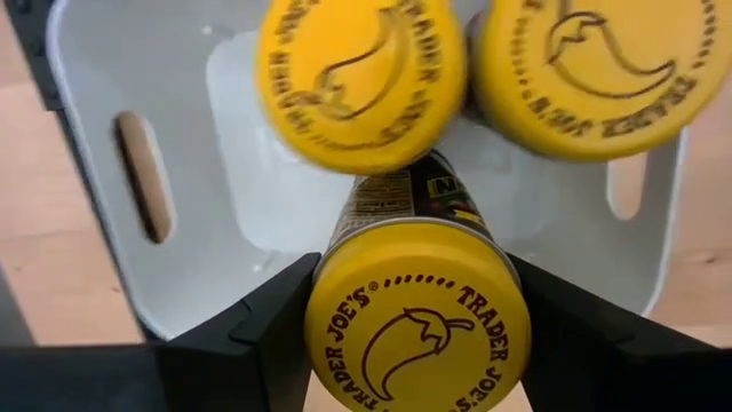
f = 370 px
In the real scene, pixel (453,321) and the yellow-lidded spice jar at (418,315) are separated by 0.7 centimeters, point to point.
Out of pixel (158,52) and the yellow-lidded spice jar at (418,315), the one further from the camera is pixel (158,52).
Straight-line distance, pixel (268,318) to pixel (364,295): 1.8 centimeters.
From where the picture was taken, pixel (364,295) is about 7.3 centimeters away.
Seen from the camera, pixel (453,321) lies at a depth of 7.3 centimeters.
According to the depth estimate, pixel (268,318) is 6.7 centimeters from the camera.
